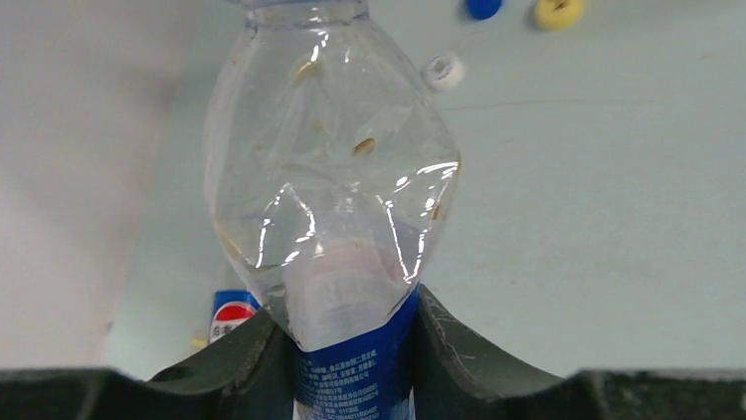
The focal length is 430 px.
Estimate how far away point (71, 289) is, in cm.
58.0
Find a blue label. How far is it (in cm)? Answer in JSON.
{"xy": [354, 373], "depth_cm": 10.8}
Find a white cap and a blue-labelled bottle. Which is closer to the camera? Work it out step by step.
White cap: at (442, 74), depth ≈ 35.6 cm
Blue-labelled bottle: at (334, 161), depth ≈ 9.3 cm
Compare the depths: 9.3 < 35.6
Closer to the camera: blue-labelled bottle
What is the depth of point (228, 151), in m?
0.093
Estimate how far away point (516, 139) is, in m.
0.321
